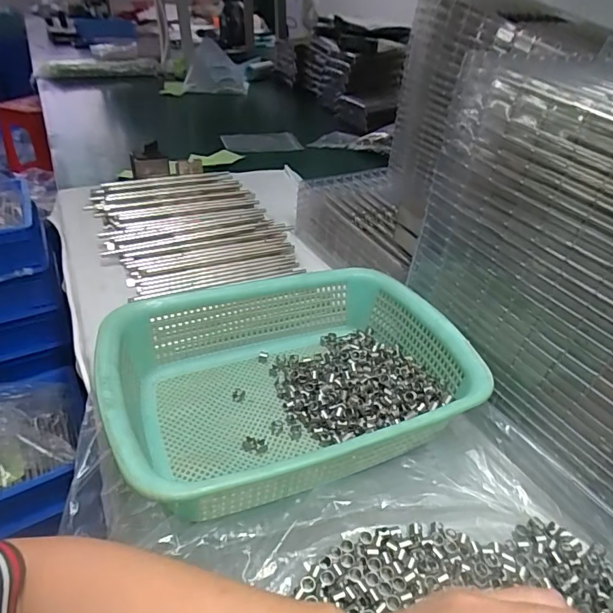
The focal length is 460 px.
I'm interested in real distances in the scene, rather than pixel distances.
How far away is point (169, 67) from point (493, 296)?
1623 millimetres

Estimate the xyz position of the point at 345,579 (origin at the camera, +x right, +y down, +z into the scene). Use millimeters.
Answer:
(26, 184, 304)

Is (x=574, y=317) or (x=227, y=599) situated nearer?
(x=227, y=599)

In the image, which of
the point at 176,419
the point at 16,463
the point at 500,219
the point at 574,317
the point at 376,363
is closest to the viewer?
the point at 574,317

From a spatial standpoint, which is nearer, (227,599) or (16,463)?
(227,599)

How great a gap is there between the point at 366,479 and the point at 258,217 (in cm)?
48.3

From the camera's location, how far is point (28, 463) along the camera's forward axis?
88.0 cm

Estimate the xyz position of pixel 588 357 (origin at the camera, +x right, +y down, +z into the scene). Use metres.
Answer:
(0.201, 0.037, 0.321)

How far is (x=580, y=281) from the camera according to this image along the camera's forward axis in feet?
1.026

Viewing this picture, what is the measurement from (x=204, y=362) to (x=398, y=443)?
21.2 centimetres

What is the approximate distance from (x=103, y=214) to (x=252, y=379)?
0.431 m

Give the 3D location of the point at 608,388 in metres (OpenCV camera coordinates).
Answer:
(0.212, 0.058, 0.314)

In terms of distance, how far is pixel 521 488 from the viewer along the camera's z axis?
0.364 m

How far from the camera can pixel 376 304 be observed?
0.506 m

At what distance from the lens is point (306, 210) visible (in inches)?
28.72

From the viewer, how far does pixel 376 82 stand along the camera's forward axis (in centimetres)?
121.4

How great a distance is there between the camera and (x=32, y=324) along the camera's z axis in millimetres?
1104

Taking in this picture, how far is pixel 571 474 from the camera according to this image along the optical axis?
0.347 m

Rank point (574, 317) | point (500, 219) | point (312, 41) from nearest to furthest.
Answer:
point (574, 317)
point (500, 219)
point (312, 41)

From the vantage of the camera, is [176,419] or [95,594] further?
[176,419]

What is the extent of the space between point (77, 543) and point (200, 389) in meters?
0.178

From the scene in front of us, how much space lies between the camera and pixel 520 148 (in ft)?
1.097

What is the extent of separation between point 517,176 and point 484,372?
15.6 cm
